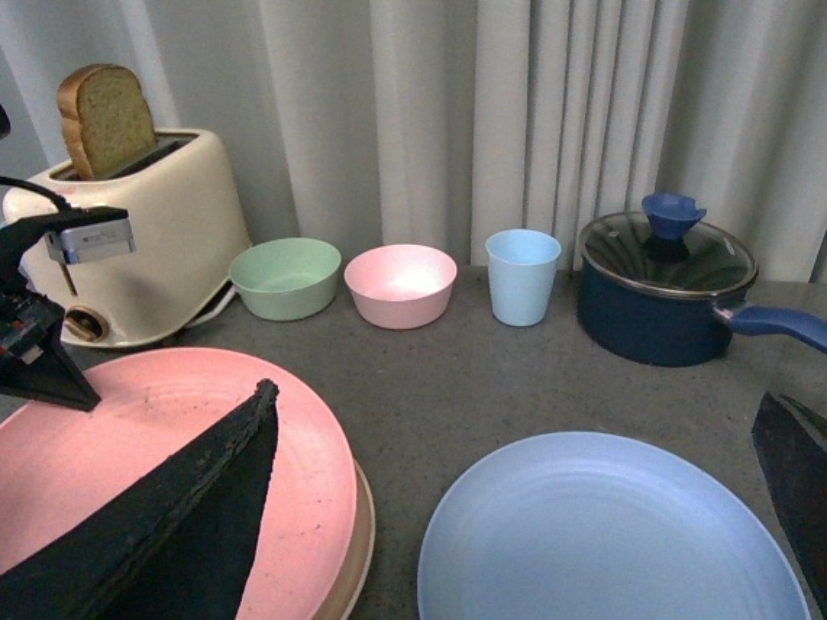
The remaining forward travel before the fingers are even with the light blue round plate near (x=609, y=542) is 16.5 cm.
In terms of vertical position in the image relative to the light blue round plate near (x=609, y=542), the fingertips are further up.
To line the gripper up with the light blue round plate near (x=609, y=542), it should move 8.7 cm to the right and 27.0 cm down.
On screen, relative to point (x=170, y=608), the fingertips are higher.
